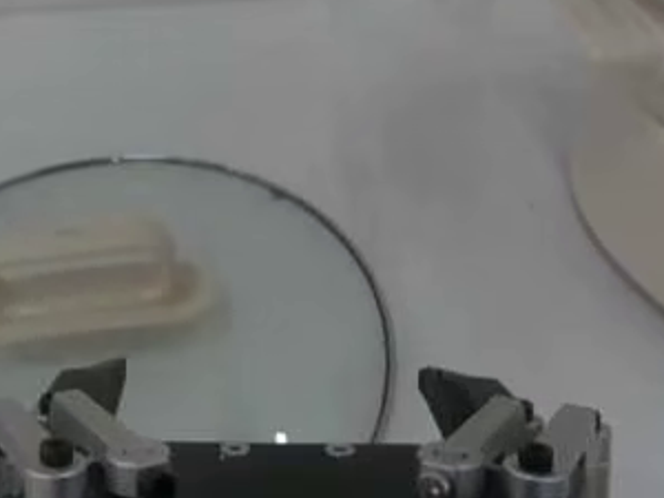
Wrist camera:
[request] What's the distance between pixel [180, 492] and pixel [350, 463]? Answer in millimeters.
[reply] 38
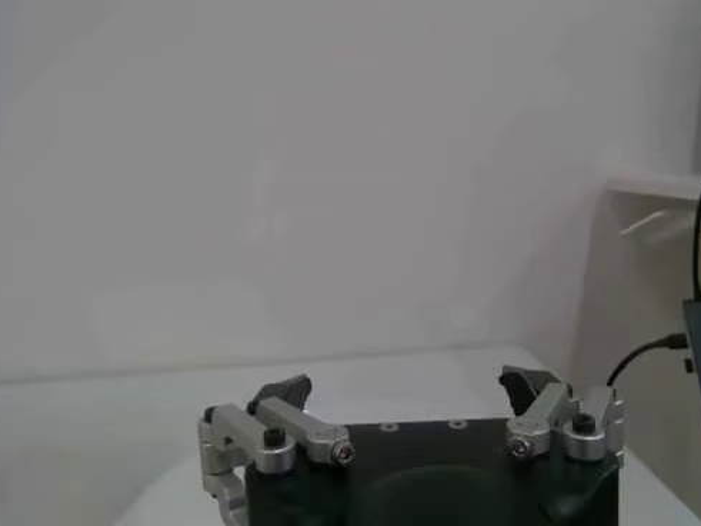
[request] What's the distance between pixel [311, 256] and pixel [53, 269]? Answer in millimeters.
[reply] 301
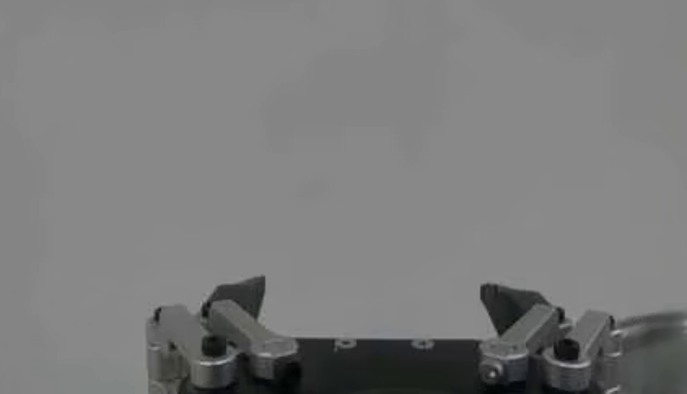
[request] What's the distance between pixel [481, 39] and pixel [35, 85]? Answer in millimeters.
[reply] 352
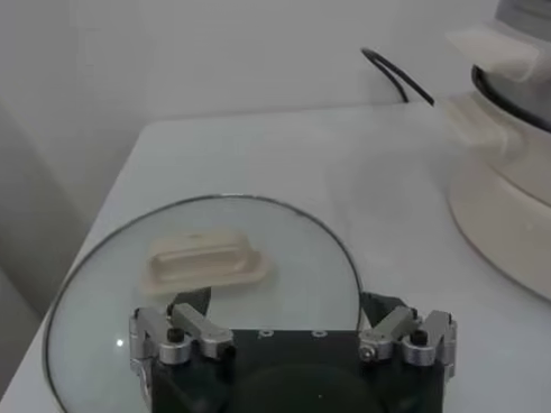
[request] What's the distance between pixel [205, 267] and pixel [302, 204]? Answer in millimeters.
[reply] 164
